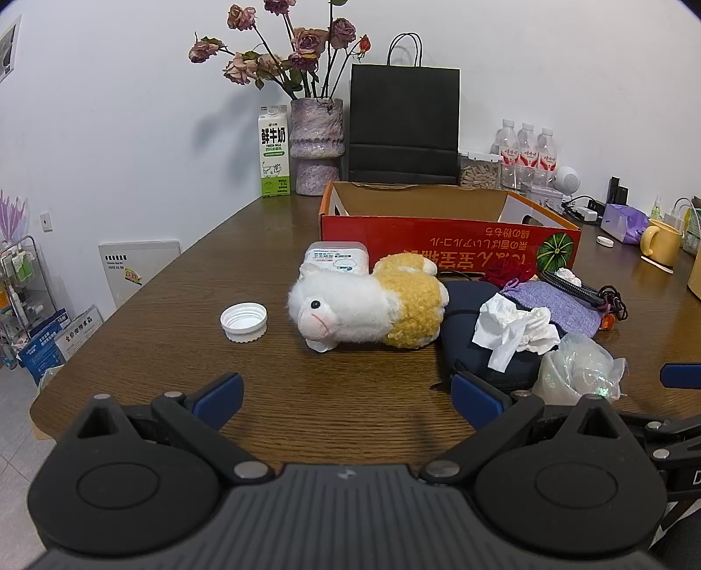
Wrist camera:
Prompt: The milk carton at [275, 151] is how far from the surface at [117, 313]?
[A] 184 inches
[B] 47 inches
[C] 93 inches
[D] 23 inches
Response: D

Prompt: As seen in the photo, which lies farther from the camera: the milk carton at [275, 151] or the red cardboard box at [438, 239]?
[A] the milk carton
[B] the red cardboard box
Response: A

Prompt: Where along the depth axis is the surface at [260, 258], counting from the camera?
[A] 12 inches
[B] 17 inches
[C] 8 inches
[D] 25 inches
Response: B

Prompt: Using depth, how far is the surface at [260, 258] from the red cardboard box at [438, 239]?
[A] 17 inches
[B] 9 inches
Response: B

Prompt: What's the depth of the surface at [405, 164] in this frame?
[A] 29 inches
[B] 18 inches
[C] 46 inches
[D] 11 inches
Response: A

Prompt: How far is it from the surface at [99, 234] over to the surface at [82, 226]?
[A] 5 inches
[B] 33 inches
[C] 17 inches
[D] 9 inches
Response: A

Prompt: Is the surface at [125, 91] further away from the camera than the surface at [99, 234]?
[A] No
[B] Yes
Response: A

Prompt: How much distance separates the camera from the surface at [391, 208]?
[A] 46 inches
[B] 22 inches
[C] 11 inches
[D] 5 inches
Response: B

